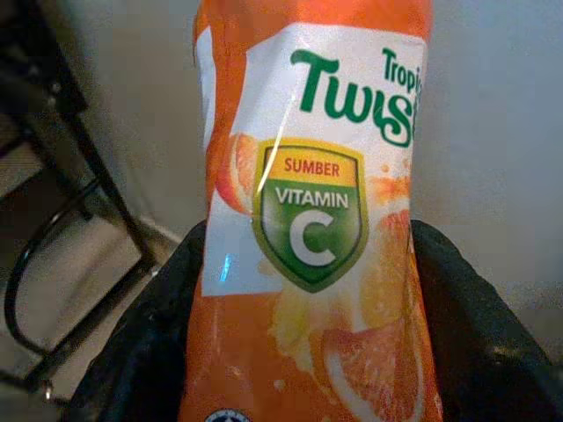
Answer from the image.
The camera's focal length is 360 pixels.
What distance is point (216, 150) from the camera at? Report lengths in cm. 6.8
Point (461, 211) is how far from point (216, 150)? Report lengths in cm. 32.7
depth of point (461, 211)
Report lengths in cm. 33.8
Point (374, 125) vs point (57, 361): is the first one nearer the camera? Yes
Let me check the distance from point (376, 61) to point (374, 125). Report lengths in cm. 1.4
